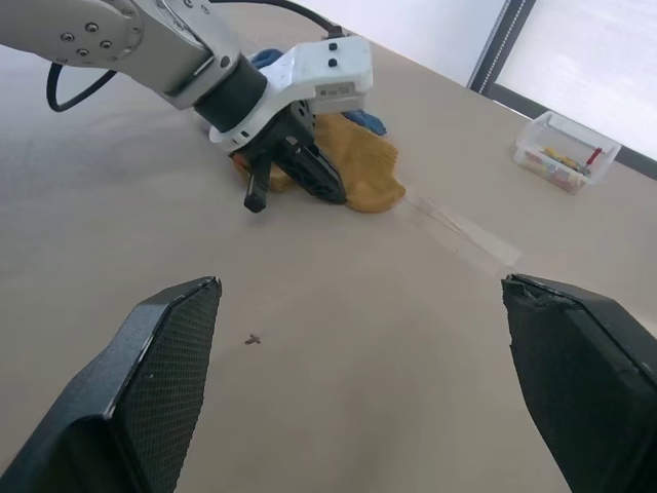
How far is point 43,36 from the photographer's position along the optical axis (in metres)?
0.207

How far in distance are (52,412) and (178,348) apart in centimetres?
2.1

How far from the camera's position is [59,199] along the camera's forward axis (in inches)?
10.84

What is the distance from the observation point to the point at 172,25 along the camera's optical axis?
0.233 metres

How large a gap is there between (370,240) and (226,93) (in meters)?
0.152

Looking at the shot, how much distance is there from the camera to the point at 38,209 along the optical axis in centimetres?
26.5

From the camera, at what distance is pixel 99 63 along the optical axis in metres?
0.232

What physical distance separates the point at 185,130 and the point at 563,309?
0.367m

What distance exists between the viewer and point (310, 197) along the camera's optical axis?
1.143 feet

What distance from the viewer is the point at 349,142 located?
1.260 feet

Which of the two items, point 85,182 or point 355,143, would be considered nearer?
point 85,182

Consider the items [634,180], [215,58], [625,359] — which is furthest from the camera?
[634,180]

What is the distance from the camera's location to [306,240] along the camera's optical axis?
30.8 cm

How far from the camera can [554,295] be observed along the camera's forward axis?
79 mm

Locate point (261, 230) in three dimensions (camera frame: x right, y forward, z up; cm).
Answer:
(-4.6, 30.4, 1.2)

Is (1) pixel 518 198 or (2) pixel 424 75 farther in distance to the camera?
(2) pixel 424 75

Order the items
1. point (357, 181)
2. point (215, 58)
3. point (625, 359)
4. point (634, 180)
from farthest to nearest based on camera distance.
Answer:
point (634, 180), point (357, 181), point (215, 58), point (625, 359)

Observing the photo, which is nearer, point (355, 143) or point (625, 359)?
point (625, 359)

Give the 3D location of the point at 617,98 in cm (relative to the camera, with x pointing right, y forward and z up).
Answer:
(51.7, 70.5, 26.0)

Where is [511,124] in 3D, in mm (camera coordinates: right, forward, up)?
(283, 606, 182)

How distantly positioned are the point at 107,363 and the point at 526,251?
0.372 meters

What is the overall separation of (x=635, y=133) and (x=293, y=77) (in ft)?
2.368
